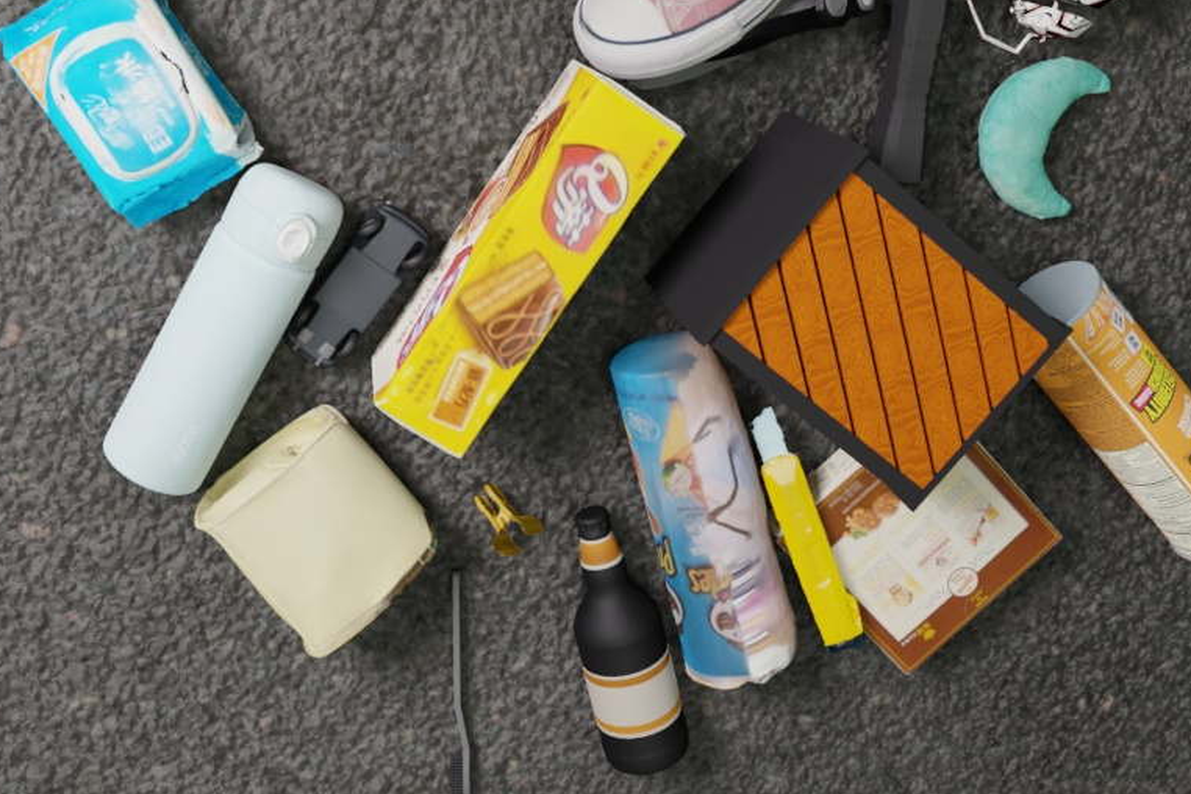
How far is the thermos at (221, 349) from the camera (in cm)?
86.0
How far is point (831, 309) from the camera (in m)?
0.80
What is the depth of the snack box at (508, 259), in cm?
85.4
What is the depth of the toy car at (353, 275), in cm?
88.5
